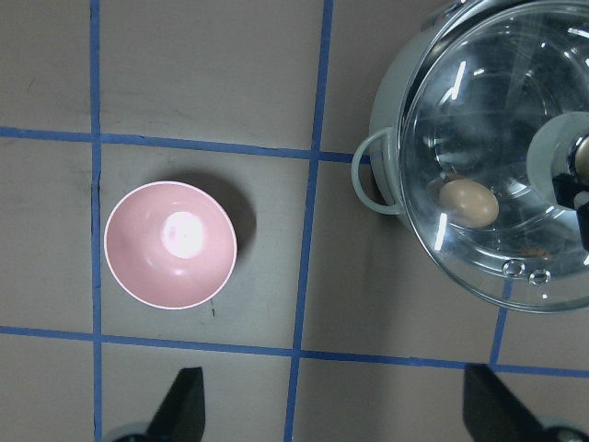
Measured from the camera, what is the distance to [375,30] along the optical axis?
44.2cm

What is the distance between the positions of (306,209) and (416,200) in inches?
6.10

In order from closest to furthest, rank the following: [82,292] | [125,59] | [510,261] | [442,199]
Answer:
1. [510,261]
2. [442,199]
3. [125,59]
4. [82,292]

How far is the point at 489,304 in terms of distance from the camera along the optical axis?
0.500 m

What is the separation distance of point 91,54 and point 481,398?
18.80 inches

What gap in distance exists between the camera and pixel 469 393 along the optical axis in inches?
5.50

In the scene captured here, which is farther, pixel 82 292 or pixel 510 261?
pixel 82 292

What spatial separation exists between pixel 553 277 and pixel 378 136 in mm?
195

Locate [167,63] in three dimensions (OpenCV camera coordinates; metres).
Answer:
(-0.138, -0.166, 0.449)

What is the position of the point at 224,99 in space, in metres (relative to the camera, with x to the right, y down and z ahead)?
(-0.080, -0.129, 0.456)

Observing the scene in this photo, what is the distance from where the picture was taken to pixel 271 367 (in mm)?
515

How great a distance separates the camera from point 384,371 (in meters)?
0.516

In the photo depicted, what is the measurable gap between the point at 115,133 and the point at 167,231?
12.0cm

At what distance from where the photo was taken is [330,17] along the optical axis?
1.443 feet

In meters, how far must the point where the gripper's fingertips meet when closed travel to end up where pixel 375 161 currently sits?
0.283

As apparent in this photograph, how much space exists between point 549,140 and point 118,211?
0.381m

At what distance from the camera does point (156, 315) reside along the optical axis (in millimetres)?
503

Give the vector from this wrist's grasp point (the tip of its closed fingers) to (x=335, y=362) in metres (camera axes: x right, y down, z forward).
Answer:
(0.033, 0.113, 0.353)

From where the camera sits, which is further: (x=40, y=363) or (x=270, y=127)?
(x=40, y=363)

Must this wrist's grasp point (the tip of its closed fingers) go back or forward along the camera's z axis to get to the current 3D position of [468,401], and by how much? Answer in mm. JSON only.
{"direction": "back", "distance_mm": 20}

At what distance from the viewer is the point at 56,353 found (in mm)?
512

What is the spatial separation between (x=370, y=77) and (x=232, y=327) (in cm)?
32.3

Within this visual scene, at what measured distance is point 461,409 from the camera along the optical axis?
52.5 cm

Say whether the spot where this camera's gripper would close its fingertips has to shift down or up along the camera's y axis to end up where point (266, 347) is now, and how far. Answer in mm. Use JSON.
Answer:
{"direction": "down", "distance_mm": 94}

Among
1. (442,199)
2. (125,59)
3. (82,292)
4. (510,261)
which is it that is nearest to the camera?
(510,261)

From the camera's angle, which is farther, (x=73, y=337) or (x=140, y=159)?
(x=73, y=337)

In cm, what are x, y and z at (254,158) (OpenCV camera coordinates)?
(-4.8, -6.7, 46.8)
